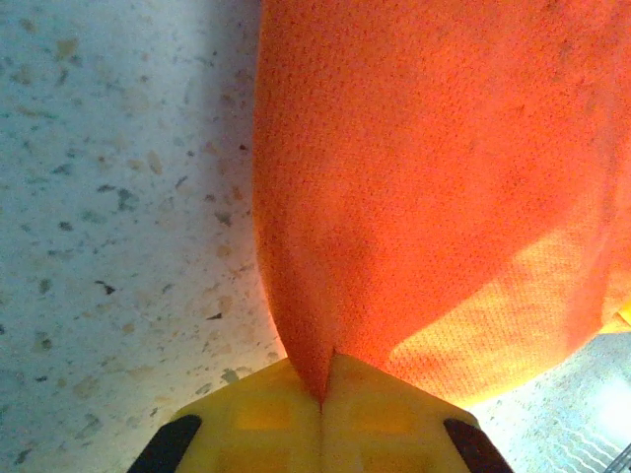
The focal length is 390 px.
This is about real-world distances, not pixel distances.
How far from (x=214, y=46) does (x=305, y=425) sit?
6.2cm

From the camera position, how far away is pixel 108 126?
5.6cm

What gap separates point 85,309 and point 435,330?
0.088 metres

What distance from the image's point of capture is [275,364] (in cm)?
8.3

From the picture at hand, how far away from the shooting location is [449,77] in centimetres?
8.6

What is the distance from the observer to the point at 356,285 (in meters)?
0.088

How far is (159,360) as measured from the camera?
0.073 metres

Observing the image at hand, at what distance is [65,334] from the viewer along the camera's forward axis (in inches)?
2.44

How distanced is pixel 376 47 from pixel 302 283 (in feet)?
0.157

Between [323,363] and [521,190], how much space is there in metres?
0.078

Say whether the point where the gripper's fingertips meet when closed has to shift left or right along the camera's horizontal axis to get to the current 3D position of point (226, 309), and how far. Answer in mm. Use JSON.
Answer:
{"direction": "left", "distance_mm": 19}

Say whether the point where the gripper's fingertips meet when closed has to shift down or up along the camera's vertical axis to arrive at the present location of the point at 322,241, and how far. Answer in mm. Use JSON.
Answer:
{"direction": "up", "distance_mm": 33}

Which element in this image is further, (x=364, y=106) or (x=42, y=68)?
(x=364, y=106)

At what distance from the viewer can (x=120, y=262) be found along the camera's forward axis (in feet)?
0.207

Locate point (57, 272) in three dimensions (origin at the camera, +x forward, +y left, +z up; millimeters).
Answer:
(58, 40, -6)

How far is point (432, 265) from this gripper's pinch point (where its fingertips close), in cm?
4.1

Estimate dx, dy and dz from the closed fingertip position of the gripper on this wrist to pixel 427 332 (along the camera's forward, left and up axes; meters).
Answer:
(0.016, -0.031, 0.007)

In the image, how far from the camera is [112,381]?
69mm

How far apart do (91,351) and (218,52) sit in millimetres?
54

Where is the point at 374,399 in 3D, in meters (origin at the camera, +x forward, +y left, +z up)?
(0.070, -0.011, -0.030)

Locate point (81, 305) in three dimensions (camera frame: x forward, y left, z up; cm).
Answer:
(6.2, 3.8, -1.1)

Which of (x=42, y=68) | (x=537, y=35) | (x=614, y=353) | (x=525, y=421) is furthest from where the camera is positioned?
(x=614, y=353)

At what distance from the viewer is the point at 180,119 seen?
61 mm

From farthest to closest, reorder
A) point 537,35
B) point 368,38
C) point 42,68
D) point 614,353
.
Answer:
point 614,353, point 537,35, point 368,38, point 42,68

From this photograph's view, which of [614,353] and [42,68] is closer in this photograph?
[42,68]

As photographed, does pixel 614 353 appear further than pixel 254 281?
Yes
